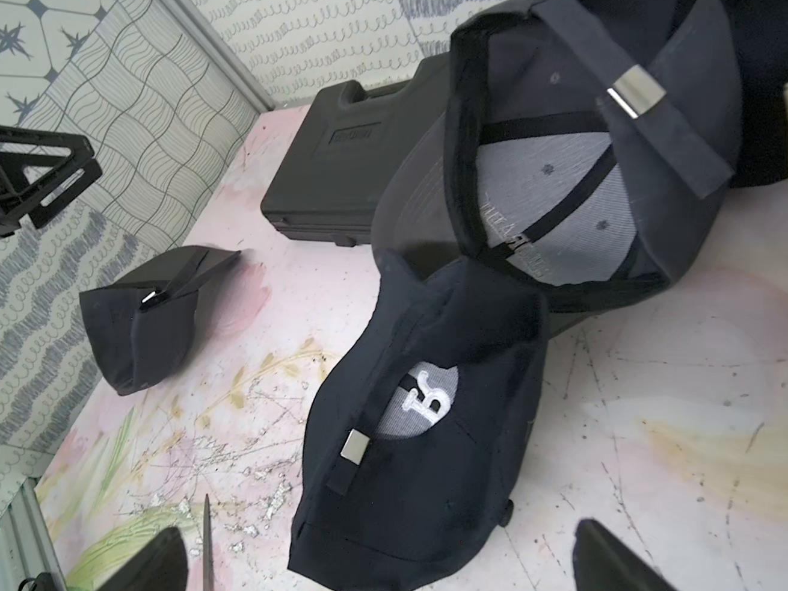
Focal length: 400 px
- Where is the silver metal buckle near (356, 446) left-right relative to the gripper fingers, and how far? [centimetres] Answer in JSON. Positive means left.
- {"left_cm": 1.5}
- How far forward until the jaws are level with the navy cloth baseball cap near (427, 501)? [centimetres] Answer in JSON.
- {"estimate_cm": 14.0}
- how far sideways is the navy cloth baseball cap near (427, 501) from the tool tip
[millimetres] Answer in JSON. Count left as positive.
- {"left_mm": -36}
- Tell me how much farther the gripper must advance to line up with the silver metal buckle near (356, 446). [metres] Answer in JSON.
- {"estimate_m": 0.168}
